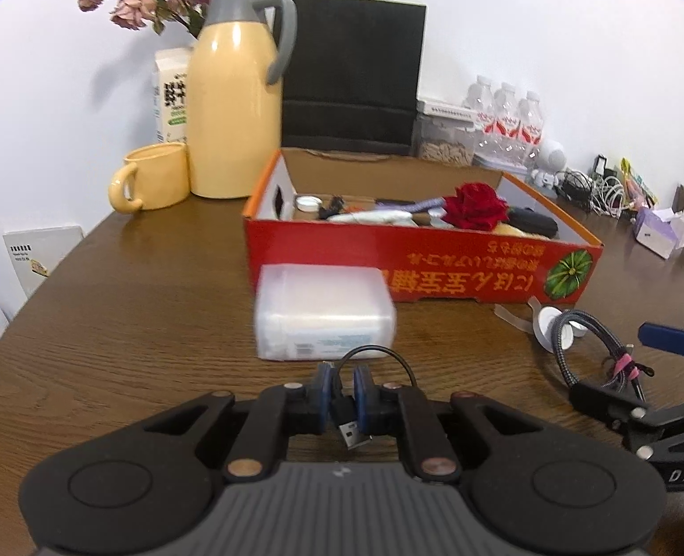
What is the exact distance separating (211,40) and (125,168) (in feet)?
0.651

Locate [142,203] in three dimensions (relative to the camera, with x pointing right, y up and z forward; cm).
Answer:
(-27.5, 10.5, 38.9)

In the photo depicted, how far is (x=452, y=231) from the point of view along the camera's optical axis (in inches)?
8.88

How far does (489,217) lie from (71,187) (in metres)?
0.927

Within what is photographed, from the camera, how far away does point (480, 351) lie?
8.85 inches

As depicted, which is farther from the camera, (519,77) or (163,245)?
(519,77)

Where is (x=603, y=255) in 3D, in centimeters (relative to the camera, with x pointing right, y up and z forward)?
(41.5, 3.9, 40.6)

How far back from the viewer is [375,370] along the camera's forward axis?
205mm

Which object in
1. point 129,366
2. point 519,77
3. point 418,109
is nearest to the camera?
point 129,366

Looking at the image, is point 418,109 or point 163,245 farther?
point 418,109

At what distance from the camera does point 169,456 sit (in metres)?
0.056

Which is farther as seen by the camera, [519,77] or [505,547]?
[519,77]

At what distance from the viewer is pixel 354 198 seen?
0.440 meters

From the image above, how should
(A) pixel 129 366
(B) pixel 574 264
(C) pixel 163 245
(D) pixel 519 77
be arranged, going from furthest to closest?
(D) pixel 519 77, (C) pixel 163 245, (B) pixel 574 264, (A) pixel 129 366

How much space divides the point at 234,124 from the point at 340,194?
6.68 inches

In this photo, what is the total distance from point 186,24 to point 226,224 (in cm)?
38.2

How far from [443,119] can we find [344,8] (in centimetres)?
25.4

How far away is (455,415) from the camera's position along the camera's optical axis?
3.31 inches

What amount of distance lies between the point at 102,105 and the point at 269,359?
75.0 cm

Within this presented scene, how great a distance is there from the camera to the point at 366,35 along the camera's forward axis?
43.5 cm

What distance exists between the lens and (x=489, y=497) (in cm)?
4.5

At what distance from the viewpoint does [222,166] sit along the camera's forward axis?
0.402 metres

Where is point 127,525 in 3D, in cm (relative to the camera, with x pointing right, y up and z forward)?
(-3.5, -4.0, 3.4)
